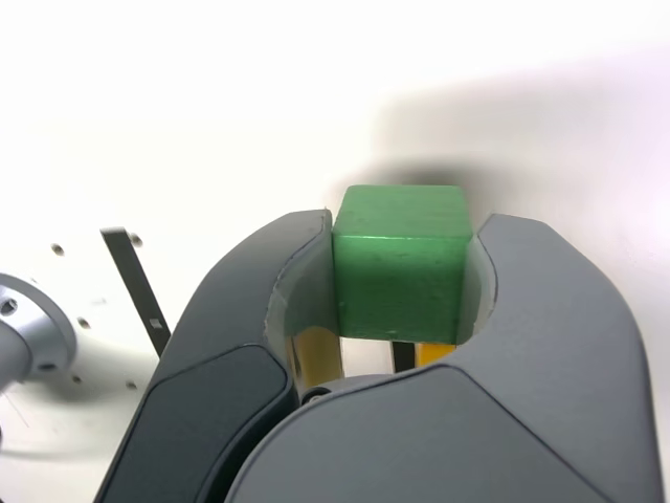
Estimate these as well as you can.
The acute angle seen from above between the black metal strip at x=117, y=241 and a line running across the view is 80°.
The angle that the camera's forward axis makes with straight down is 29°.
